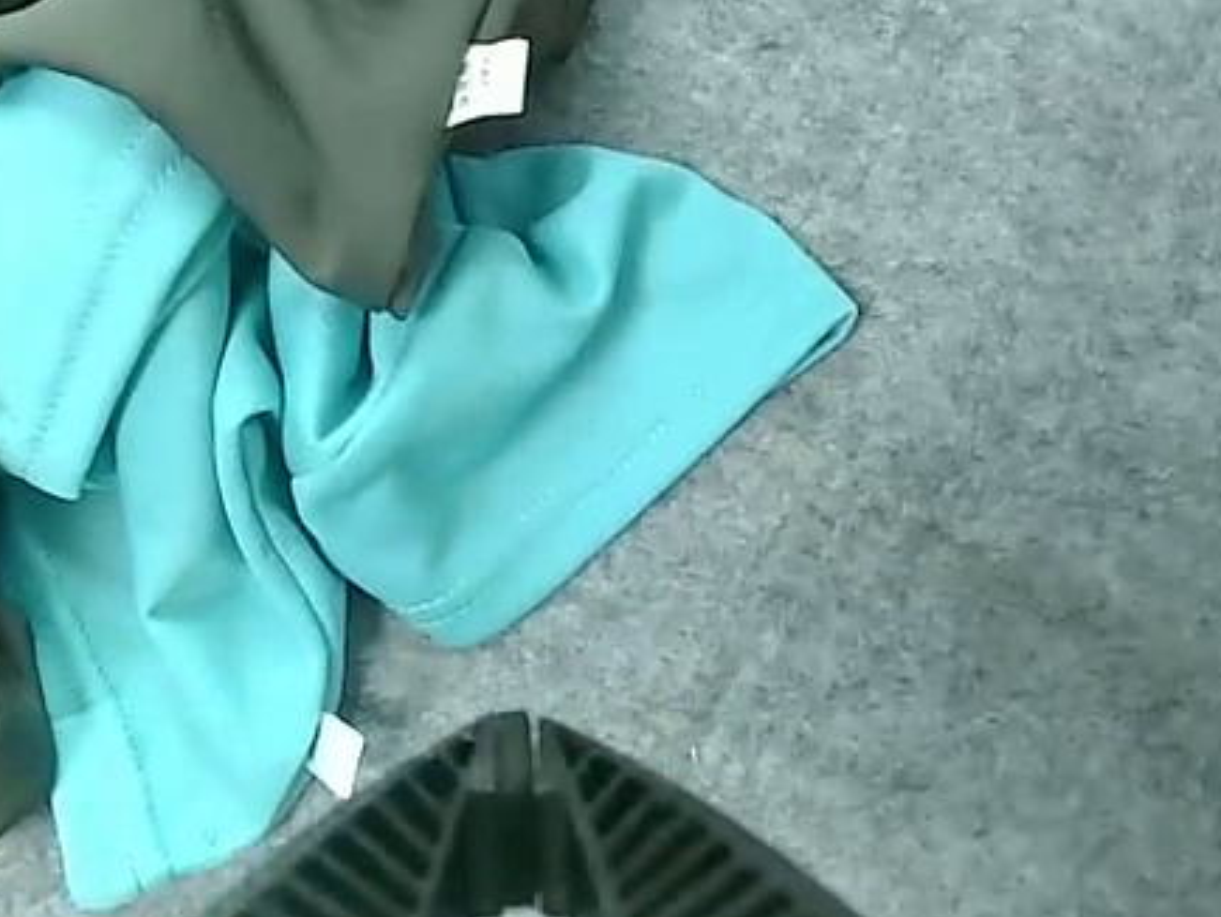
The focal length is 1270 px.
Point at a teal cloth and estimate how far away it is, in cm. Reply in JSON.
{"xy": [220, 445], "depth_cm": 22.5}
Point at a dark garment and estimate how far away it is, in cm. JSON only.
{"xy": [288, 9], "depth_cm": 20.4}
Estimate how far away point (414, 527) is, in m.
0.244
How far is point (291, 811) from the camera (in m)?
0.259
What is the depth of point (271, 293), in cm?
22.6
